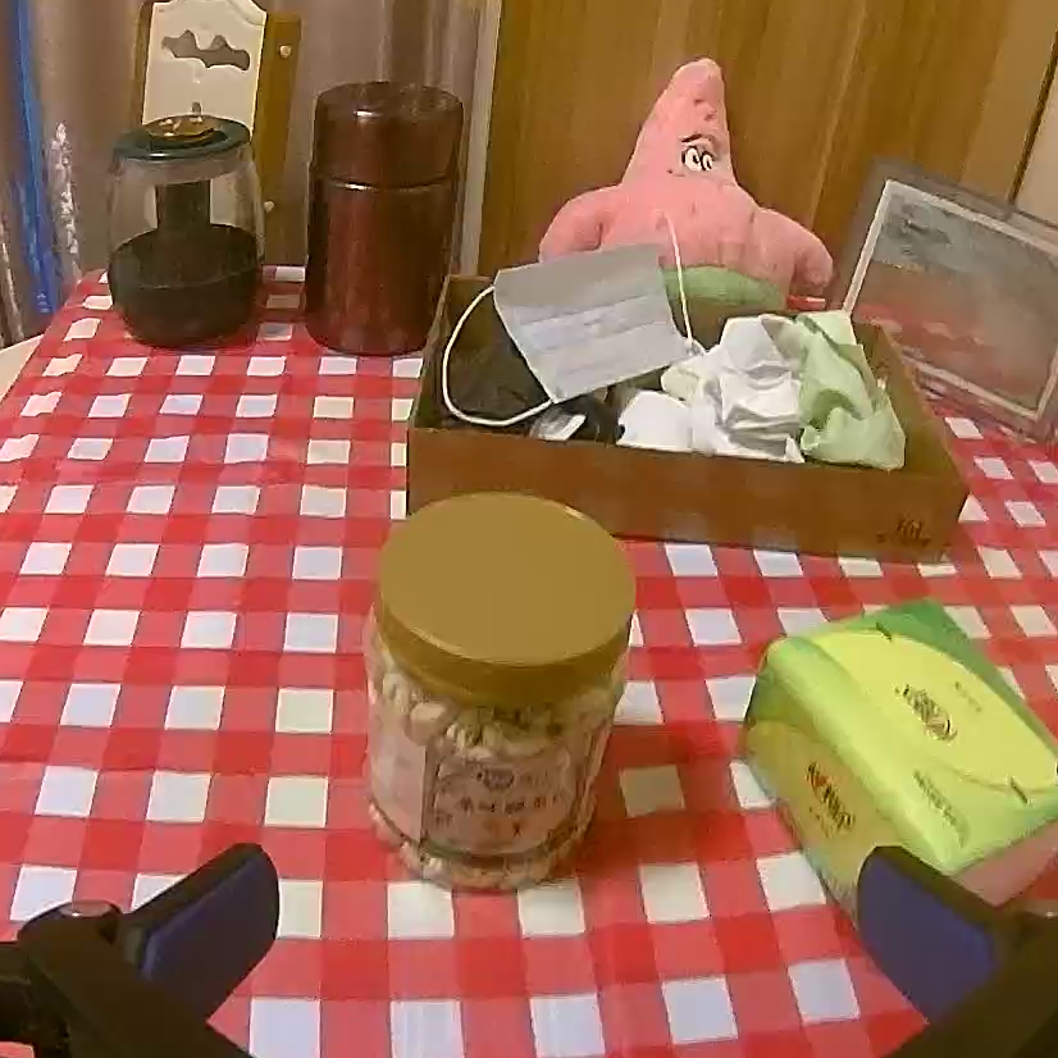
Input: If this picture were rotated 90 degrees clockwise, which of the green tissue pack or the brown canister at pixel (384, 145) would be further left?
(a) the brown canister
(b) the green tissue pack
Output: b
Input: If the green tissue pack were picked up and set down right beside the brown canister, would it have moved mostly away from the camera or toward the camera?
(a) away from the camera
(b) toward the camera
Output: a
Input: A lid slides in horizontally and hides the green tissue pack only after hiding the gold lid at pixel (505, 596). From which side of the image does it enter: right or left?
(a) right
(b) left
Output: b
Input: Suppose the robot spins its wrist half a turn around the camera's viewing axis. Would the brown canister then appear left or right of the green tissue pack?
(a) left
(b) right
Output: b
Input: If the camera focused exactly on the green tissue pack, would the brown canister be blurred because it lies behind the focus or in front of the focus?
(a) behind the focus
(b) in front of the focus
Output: a
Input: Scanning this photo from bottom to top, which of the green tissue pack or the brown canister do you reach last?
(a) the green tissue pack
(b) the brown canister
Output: b
